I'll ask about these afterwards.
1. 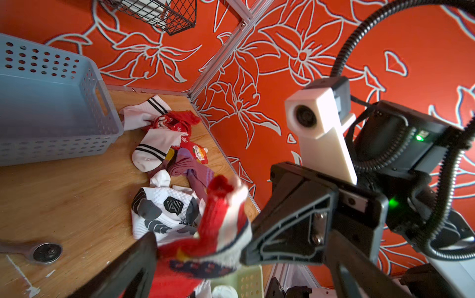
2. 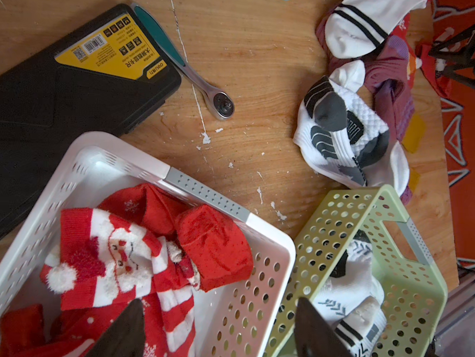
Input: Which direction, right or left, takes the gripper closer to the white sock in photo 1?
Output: left
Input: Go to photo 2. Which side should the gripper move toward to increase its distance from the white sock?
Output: left
